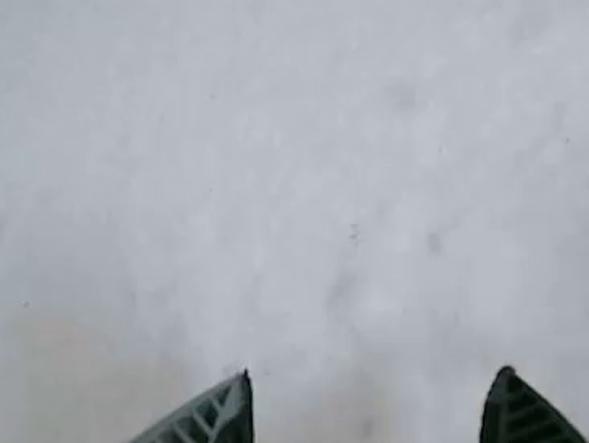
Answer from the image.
| point 333,73 camera distance | 21 cm |
| distance camera to point 547,99 | 18 cm |
| point 557,207/point 206,4 farther from lens | point 206,4 |
| point 419,300 z-depth | 18 cm |
| lens-to-point 224,65 distance | 22 cm |
| camera depth of point 399,45 | 20 cm |
| measured distance point 557,207 to point 419,300 | 4 cm |
